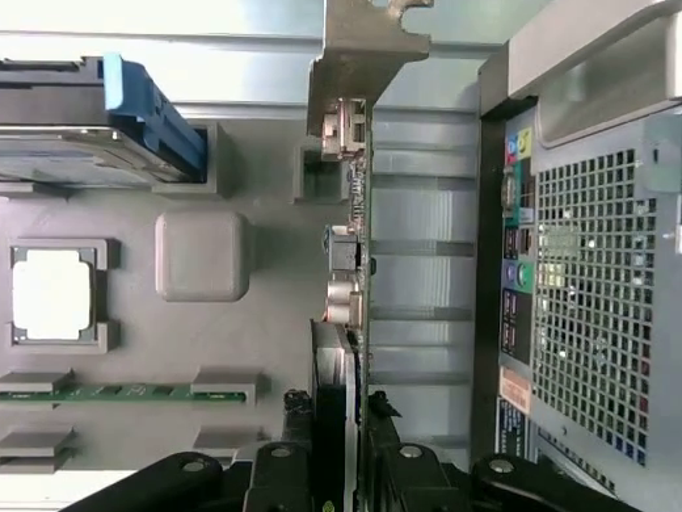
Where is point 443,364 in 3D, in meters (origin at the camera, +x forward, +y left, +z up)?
(0.321, -0.063, -0.066)

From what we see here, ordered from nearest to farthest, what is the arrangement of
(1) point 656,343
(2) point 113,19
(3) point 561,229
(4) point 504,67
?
(1) point 656,343 → (3) point 561,229 → (4) point 504,67 → (2) point 113,19

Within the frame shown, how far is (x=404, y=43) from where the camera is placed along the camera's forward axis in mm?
110

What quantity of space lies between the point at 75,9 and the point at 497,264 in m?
0.29

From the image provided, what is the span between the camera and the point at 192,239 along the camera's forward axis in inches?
6.38

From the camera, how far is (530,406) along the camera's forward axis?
265 millimetres

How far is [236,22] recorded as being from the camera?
0.30 m

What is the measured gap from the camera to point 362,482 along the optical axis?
0.429 ft

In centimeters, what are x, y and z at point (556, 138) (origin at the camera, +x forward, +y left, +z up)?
(24.6, -10.1, 5.5)

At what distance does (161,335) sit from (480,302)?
0.19 metres

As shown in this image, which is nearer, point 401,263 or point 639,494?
point 639,494

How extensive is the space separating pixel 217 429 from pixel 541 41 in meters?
0.26

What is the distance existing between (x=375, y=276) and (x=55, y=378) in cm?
19.3

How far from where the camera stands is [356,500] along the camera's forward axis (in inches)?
5.12

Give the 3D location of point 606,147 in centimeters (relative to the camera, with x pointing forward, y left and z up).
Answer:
(20.5, -10.3, 4.2)

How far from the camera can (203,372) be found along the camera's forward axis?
30.3 cm

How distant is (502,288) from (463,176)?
7.1 cm

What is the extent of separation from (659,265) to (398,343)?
168 millimetres

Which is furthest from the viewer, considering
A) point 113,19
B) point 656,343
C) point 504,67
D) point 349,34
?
point 113,19

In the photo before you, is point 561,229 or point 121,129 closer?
point 121,129

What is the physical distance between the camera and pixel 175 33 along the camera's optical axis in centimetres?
30.1

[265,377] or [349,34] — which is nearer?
[349,34]

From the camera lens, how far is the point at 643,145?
0.543 ft
